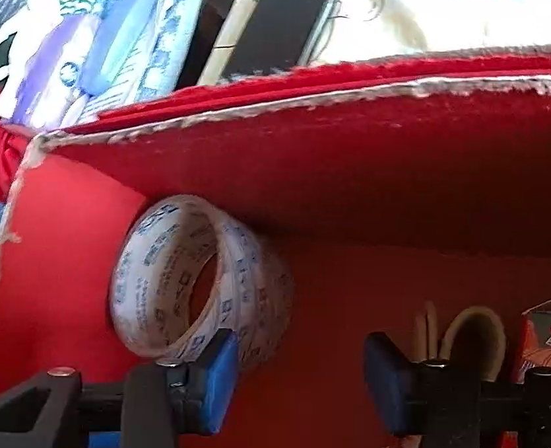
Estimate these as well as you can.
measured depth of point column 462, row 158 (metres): 0.127
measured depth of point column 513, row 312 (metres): 0.189
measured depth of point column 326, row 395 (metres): 0.225
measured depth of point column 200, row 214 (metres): 0.257
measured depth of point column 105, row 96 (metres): 0.499
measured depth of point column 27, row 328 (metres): 0.215
